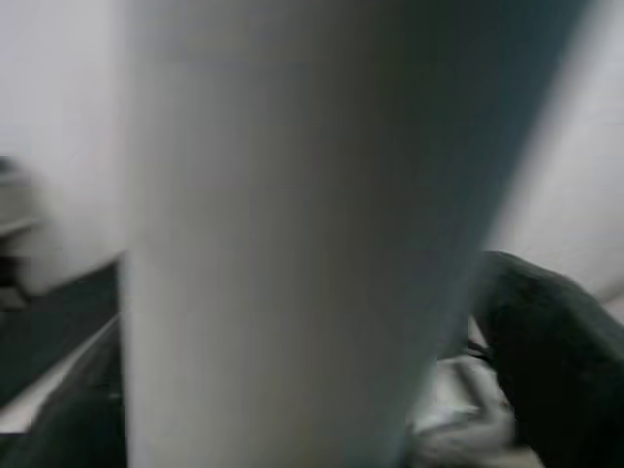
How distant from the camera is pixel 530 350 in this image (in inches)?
2.86

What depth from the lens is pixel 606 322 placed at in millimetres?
64

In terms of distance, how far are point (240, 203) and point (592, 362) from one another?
0.192 feet

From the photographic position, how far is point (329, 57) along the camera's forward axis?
44 millimetres

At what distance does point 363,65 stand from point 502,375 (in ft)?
0.223

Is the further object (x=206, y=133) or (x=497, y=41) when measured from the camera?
(x=497, y=41)

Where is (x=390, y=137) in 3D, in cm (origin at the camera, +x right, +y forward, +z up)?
(0.9, 4.6, 1.1)

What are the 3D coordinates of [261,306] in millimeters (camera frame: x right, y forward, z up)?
(-7, 49, -9)

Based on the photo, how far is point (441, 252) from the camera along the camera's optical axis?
0.201 ft

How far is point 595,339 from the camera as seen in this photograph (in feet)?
0.203

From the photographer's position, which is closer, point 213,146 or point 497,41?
point 213,146

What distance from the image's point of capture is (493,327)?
8.0 cm

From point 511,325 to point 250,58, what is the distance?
66 mm

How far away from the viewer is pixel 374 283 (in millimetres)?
50

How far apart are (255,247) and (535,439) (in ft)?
0.210

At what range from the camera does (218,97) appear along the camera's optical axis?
0.051 meters

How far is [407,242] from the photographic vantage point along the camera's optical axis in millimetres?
52

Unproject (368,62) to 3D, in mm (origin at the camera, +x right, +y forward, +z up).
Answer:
(6, 44, 19)

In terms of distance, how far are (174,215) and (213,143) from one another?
12mm

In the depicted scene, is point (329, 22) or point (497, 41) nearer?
point (329, 22)

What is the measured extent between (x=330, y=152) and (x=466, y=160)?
0.091 ft
